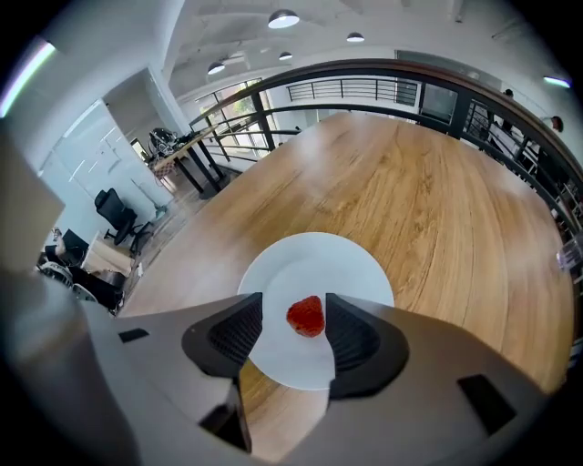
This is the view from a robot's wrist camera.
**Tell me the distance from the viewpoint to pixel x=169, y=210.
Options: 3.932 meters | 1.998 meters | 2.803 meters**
1.998 meters

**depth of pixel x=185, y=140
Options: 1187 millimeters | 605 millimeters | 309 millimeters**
1187 millimeters

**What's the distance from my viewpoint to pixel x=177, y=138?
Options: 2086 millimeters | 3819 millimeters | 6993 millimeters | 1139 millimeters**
1139 millimeters

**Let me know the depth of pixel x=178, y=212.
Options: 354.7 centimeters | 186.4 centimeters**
186.4 centimeters

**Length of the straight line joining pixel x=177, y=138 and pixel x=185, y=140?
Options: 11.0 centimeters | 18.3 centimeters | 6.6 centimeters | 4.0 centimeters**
11.0 centimeters

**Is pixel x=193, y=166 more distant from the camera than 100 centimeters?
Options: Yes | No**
Yes

